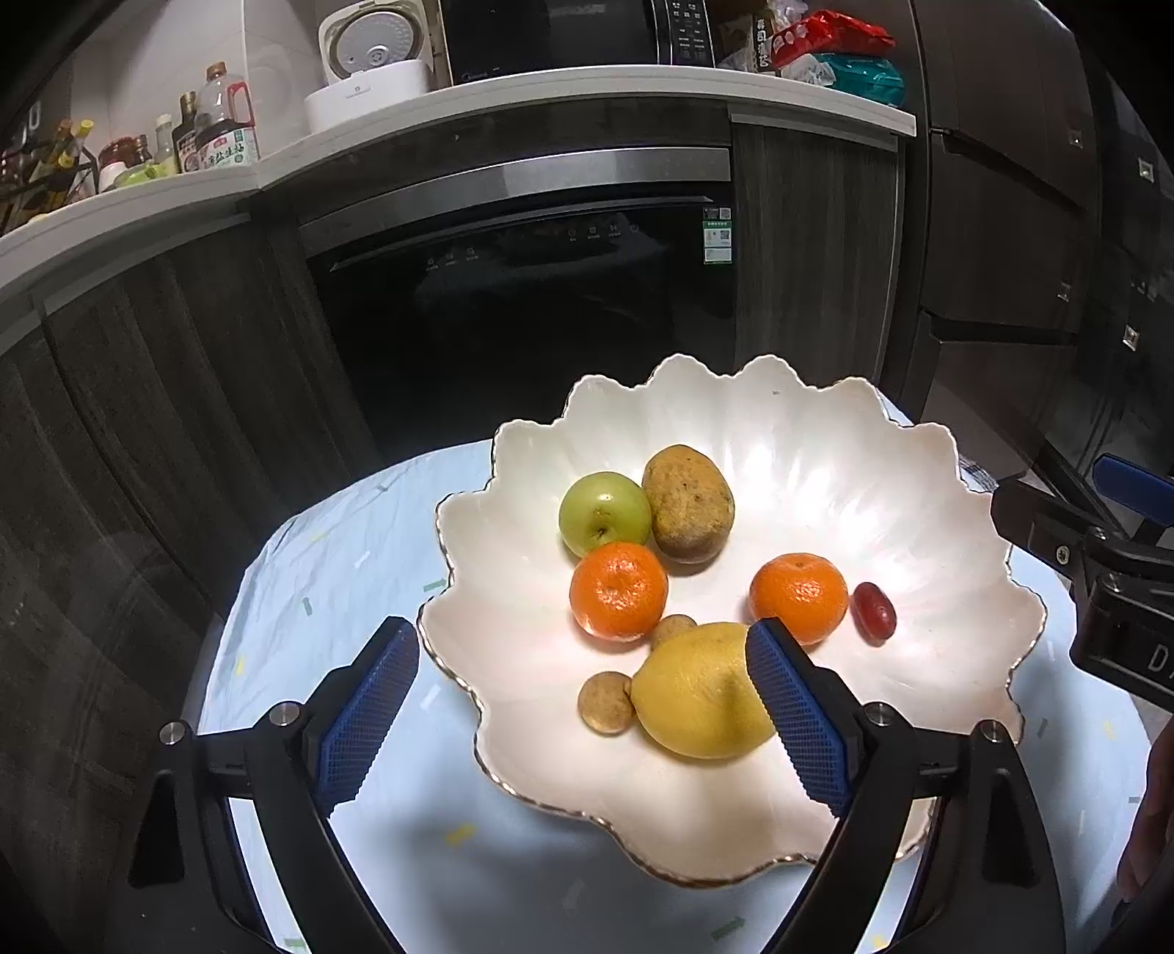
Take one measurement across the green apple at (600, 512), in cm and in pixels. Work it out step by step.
True size ≈ 4.6 cm
Opposite edges: (558, 521), (649, 503)
Apparent size = √((649 - 558)² + (521 - 503)²) = 93 px
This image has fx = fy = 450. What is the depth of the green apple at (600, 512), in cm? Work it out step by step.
Depth = focal length × true size / apparent size = 450 × 4.6 / 93 = 22.3 cm
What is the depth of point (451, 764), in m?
0.17
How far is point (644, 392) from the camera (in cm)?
28.1
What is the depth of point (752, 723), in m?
0.13
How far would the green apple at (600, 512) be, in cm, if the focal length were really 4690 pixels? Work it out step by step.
Depth = focal length × true size / apparent size = 4690 × 4.6 / 93 = 232.0 cm
